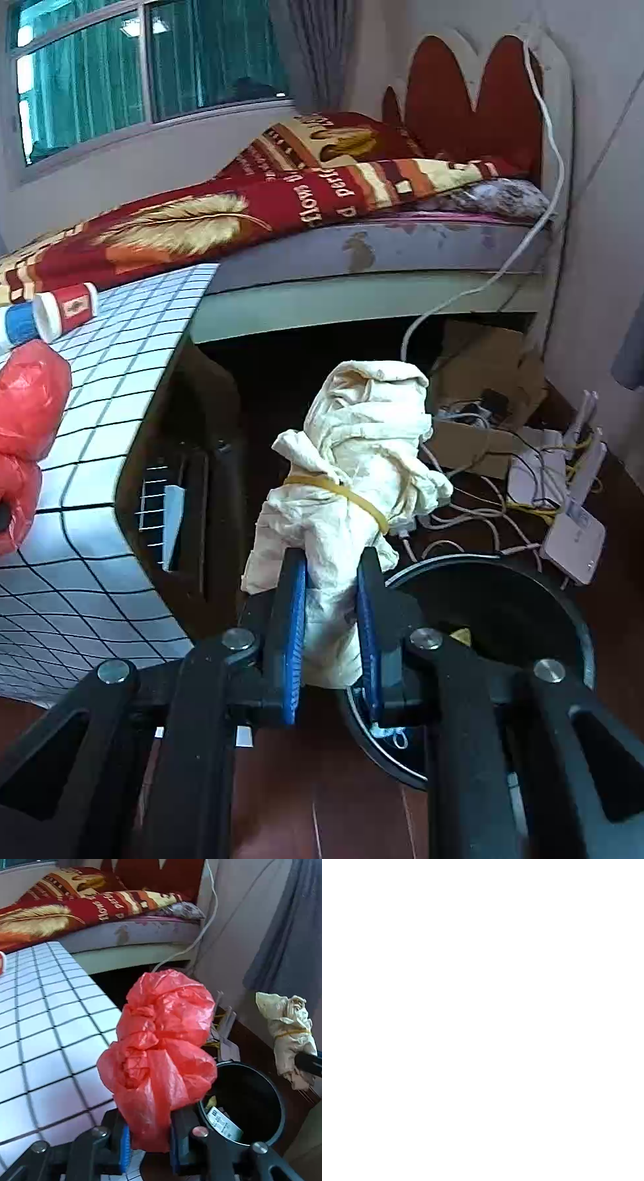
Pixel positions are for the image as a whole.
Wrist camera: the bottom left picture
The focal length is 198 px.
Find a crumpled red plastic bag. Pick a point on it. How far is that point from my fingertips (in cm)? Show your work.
Where the fingertips would meet: at (148, 1096), depth: about 13.1 cm
Crumpled red plastic bag: at (161, 1056), depth: about 9.3 cm
Ahead = object depth - fingertip depth = 9.3 - 13.1 = -3.8 cm
Right of the fingertips: about 0.6 cm
Down from the fingertips: about -2.9 cm
Total distance = sqrt(ahead^2 + right^2 + down^2) = sqrt((-3.8)^2 + 0.6^2 + (-2.9)^2) = 4.8 cm
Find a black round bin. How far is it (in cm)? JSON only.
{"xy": [248, 1105], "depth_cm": 52.3}
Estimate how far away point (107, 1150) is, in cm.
7.0
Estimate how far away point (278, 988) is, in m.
0.530
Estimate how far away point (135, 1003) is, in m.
0.115
